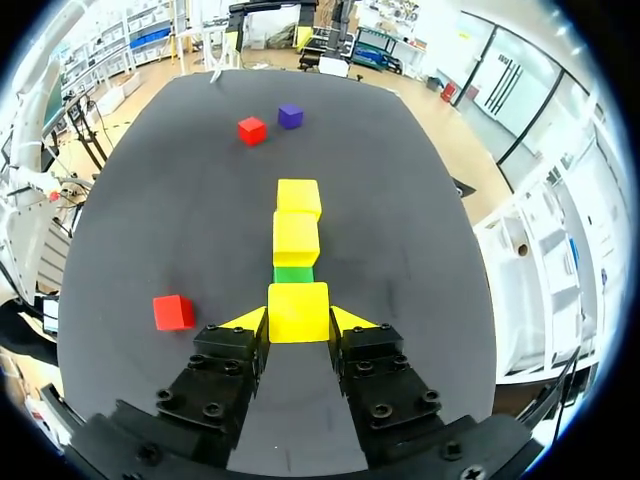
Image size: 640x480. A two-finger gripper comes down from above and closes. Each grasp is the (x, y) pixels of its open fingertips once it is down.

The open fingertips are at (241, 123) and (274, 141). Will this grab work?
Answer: Yes

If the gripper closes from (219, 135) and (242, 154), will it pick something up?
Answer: No

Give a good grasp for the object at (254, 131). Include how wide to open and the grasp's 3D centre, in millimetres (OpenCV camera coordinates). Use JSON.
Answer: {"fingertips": [[232, 144], [268, 125]], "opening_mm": 71, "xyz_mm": [-85, -152, 292]}

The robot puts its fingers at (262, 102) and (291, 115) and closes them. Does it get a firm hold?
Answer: No

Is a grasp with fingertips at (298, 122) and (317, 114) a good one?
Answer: No

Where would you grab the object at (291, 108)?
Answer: [[272, 111], [307, 127]]

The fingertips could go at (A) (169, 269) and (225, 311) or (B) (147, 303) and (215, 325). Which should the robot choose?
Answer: B

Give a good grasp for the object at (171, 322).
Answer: [[153, 292], [207, 338]]

